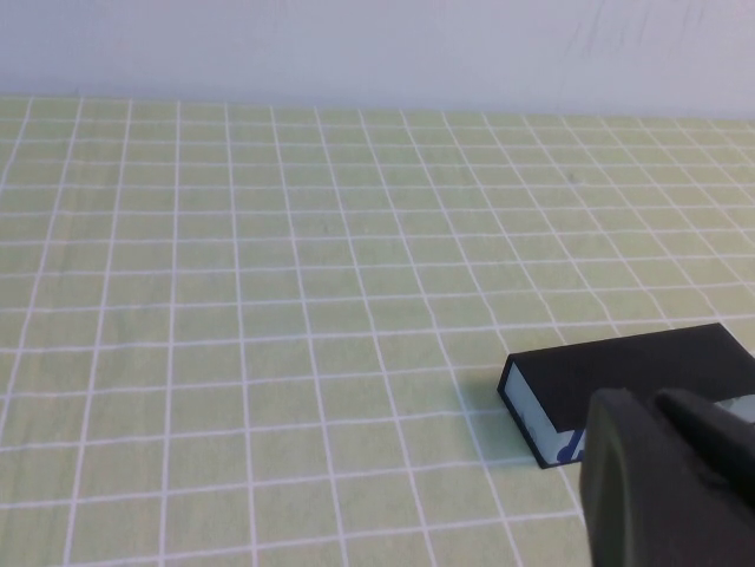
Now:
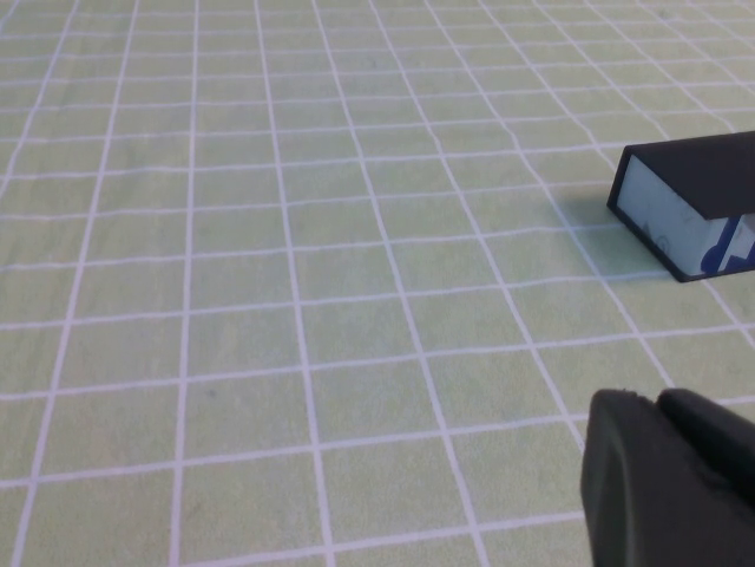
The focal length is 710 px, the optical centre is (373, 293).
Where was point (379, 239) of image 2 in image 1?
[318, 420]
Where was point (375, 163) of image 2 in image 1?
[320, 340]
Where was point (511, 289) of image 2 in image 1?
[415, 473]
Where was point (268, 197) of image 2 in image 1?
[232, 375]
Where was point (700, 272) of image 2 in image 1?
[556, 461]
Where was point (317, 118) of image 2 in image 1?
[276, 289]
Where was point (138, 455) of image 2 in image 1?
out of view
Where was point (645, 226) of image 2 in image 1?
[522, 415]
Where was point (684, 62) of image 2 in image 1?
[581, 234]
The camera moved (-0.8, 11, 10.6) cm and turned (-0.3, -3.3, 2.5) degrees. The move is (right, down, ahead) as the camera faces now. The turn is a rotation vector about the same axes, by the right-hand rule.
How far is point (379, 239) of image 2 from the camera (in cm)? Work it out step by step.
In image 1: (318, 420)
Lens distortion: small
Without the rotation = (318, 420) rotated by (0.3, 3.3, -2.5) degrees = (365, 417)
Disparity in y = 417 - 239 = 178 px
Pixels from centre = 417 - 293 = 124 px
Depth = (focal length * move down - pixels from centre * move ahead) / disparity = (710 * 11 - 124 * 10.6) / 178 = (7810 - 1314.4) / 178 = 6495.6 / 178 = 36.5 cm
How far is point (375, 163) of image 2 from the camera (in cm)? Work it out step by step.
In image 1: (320, 340)
Lens distortion: small
Without the rotation = (320, 340) rotated by (0.3, 3.3, -2.5) degrees = (363, 338)
Disparity in y = 338 - 163 = 175 px
Pixels from centre = 338 - 293 = 45 px
Depth = (focal length * move down - pixels from centre * move ahead) / disparity = (710 * 11 - 45 * 10.6) / 175 = (7810 - 477) / 175 = 7333 / 175 = 41.9 cm
